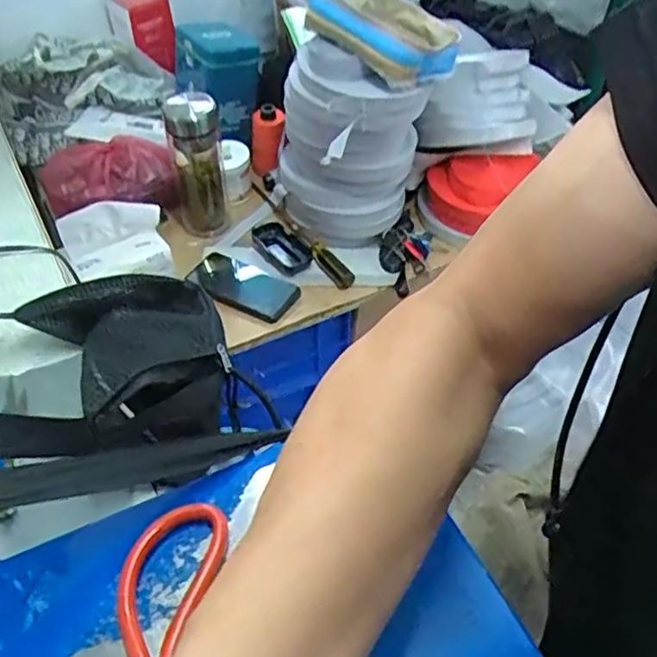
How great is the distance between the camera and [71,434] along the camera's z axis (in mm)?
397

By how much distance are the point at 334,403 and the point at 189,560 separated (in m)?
0.150

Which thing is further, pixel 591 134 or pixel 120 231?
pixel 120 231

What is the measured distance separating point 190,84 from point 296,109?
298mm

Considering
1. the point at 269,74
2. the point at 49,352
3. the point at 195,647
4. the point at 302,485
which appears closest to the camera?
the point at 195,647

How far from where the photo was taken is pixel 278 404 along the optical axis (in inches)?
41.66

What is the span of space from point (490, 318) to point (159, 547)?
22.8cm

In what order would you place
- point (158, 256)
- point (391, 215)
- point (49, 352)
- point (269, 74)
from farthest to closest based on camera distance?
1. point (269, 74)
2. point (391, 215)
3. point (158, 256)
4. point (49, 352)

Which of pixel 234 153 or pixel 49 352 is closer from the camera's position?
pixel 49 352

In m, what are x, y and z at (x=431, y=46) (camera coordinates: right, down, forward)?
(0.139, -0.381, 0.883)

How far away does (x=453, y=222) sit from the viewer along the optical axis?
1009 millimetres

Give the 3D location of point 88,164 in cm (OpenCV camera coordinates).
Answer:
(-38.4, -26.3, 104.8)

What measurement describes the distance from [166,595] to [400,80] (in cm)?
68.1

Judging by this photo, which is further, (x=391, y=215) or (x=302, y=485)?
(x=391, y=215)

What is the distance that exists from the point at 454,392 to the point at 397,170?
750 mm

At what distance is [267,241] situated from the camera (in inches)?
40.23

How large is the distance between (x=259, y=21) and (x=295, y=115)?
573 mm

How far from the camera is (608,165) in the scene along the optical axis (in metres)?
0.272

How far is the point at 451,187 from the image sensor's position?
1.002 meters

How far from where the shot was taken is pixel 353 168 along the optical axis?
0.982 m

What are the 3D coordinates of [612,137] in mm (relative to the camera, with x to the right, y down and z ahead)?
(119, -80, 274)

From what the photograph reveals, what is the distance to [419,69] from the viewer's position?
84.3cm

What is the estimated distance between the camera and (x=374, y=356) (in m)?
0.311
